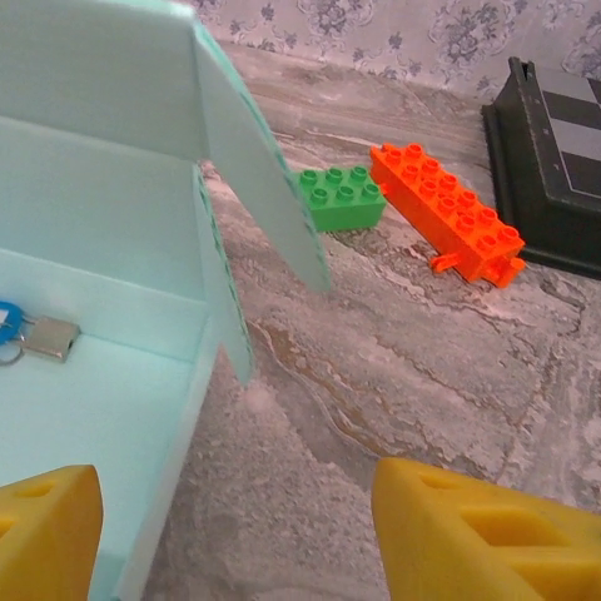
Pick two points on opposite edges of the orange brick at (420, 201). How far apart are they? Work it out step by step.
Real span ≈ 11.1 cm
Edges: (371, 158), (511, 281)
Span in the image = √((511 − 371)² + (281 − 158)²) = 186 px
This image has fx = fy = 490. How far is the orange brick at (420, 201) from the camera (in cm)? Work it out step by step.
Depth = focal length × real span ÷ span in the image = 490 × 11.1 ÷ 186 = 29.2 cm
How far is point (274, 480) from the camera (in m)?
0.189
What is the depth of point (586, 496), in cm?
20.0
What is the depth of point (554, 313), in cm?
26.4
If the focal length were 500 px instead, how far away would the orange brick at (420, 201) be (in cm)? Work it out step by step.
Depth = focal length × real span ÷ span in the image = 500 × 11.1 ÷ 186 = 29.8 cm
